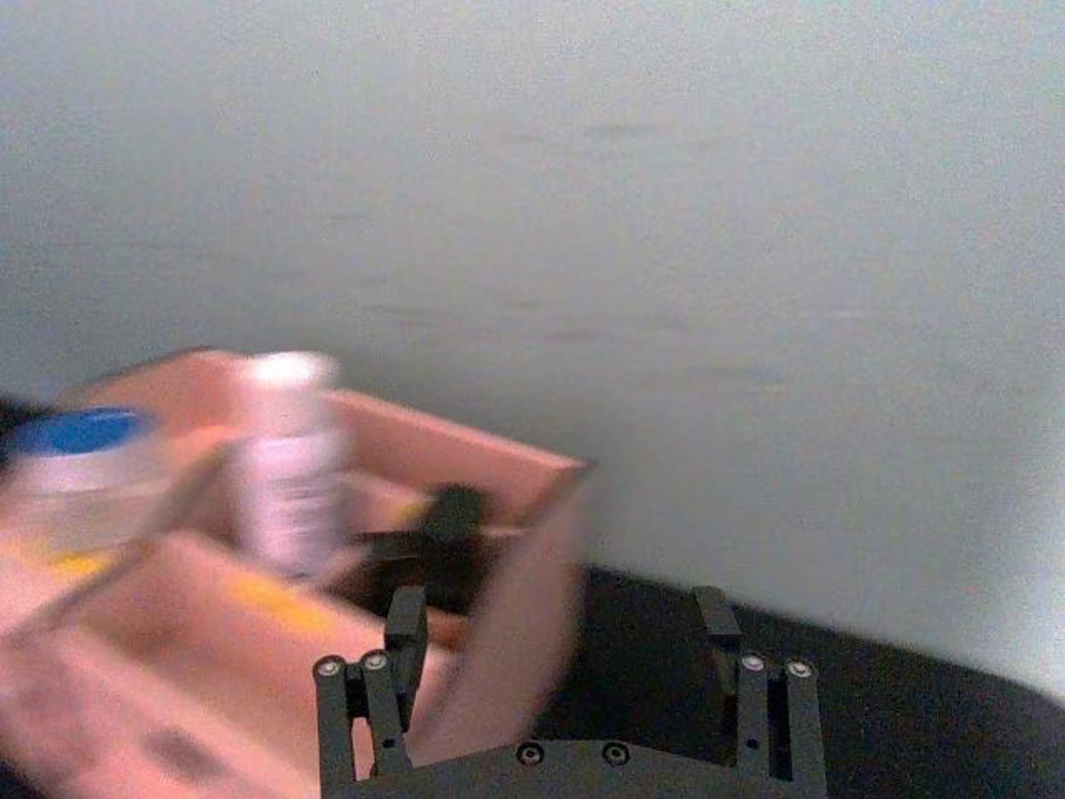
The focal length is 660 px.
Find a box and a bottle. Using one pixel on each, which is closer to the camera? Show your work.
Box: at (190, 650), depth ≈ 32.1 cm
Bottle: at (293, 453), depth ≈ 27.6 cm
Compare the depths: 27.6 < 32.1
Answer: bottle
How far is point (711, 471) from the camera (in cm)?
41.8
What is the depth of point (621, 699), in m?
0.362
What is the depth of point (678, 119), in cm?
34.4
